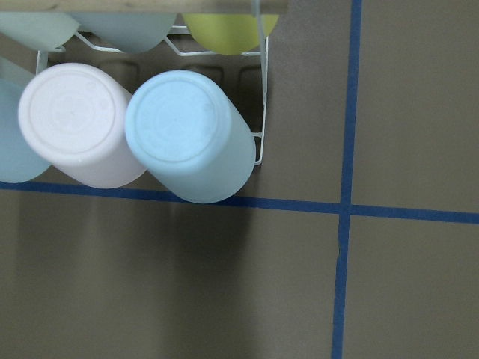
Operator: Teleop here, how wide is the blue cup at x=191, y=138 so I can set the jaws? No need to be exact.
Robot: 57 mm
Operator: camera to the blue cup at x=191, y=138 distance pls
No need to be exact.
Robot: 176 mm
